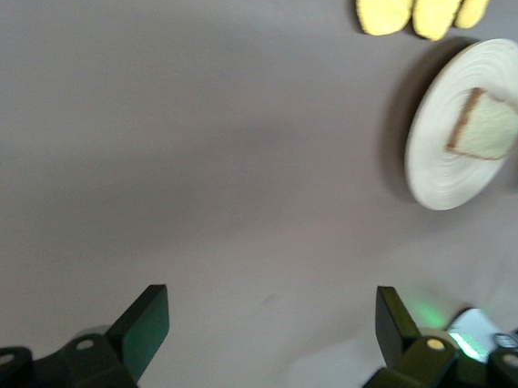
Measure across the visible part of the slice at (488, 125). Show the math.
Real span ≈ 10.7 cm
Opposite edges: (473, 156), (501, 100)
Span in the image = √((501 − 473)² + (156 − 100)²) = 63 px
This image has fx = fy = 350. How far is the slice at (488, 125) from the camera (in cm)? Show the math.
Depth = focal length × real span ÷ span in the image = 350 × 10.7 ÷ 63 = 59.4 cm
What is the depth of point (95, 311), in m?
0.412
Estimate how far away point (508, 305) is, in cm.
119.5
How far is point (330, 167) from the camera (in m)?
0.517
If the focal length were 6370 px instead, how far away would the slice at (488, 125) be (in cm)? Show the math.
Depth = focal length × real span ÷ span in the image = 6370 × 10.7 ÷ 63 = 1081.9 cm
